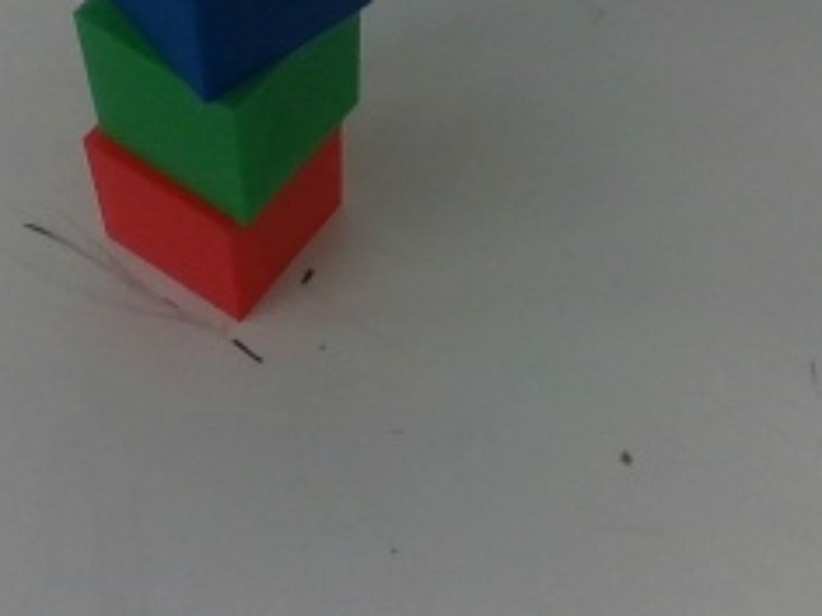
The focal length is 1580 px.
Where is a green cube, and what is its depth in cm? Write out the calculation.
Location: (225, 145)
Opposite edges: (91, 100), (338, 124)
Size in the image = √((338 - 91)² + (124 - 100)²) = 248 px
Real size ≈ 6.3 cm
Depth = focal length · real size / size in the image = 1580 · 6.3 / 248 = 40.1 cm
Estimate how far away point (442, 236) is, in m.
0.461
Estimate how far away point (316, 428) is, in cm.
42.7
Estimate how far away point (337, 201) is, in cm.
45.9
